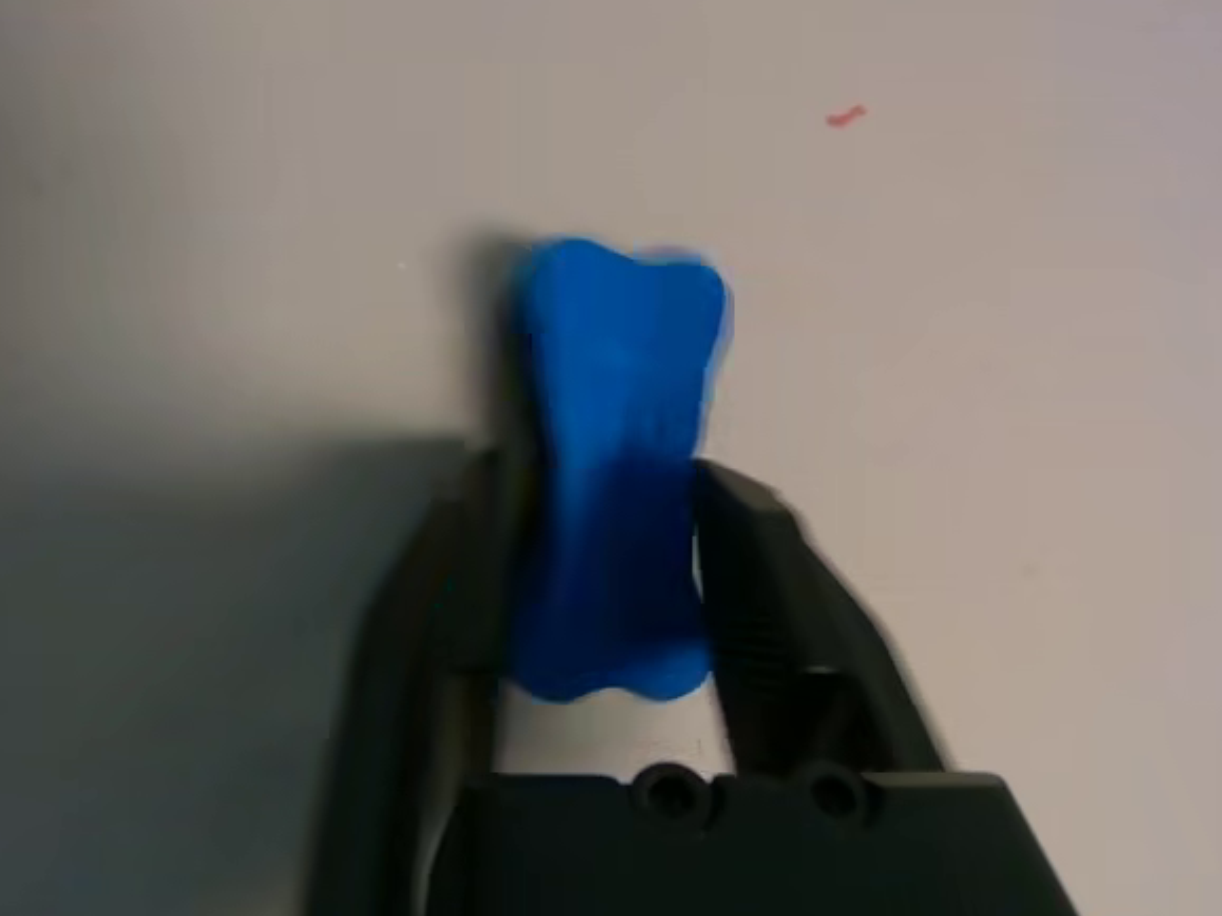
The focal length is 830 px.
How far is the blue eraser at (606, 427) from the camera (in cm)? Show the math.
Physical size ≈ 7.2 cm
Edge pixels: (592, 693), (616, 253)
Size in pixels = sqrt((616 - 592)^2 + (693 - 253)^2) = 441 px
Distance = focal length * physical size / size in pixels = 830 * 7.2 / 441 = 13.6 cm
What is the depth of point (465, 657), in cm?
8.4
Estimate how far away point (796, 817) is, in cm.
6.4
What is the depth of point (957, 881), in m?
0.061
